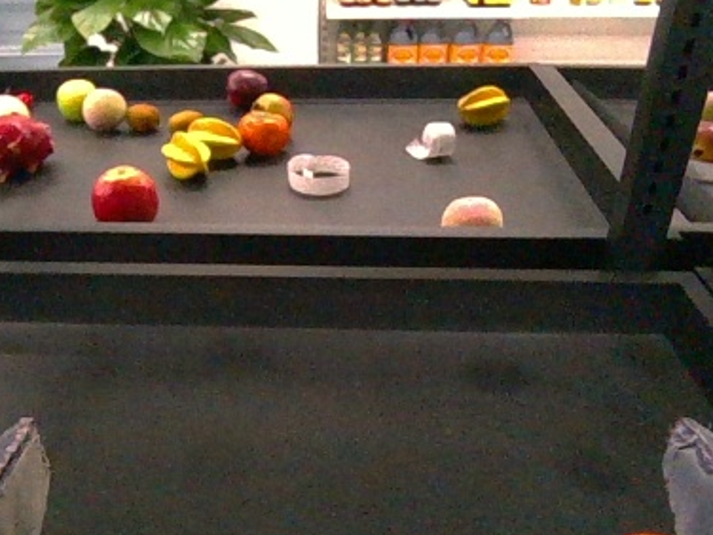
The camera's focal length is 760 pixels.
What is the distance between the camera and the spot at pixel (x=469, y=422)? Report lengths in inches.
29.0 inches.

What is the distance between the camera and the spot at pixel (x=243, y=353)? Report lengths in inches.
32.0 inches.

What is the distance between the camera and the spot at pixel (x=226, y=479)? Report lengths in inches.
25.7 inches.

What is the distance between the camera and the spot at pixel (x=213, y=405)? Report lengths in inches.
29.0 inches.

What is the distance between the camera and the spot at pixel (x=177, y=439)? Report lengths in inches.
27.3 inches.

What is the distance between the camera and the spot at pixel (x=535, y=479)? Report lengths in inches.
26.7 inches.

